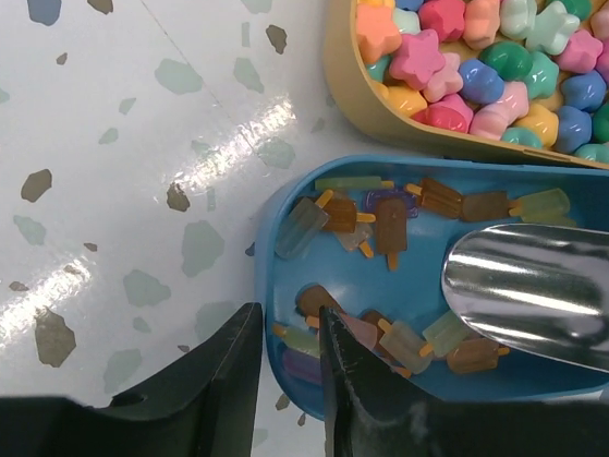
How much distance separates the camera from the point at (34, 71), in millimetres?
approx. 164 millimetres

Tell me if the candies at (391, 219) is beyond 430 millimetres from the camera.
no

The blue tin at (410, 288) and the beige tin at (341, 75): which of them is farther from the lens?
the blue tin

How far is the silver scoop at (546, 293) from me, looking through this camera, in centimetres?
approx. 18.4 centimetres

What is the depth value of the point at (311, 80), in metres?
approx. 0.193 metres

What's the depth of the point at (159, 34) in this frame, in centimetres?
approx. 17.6 centimetres

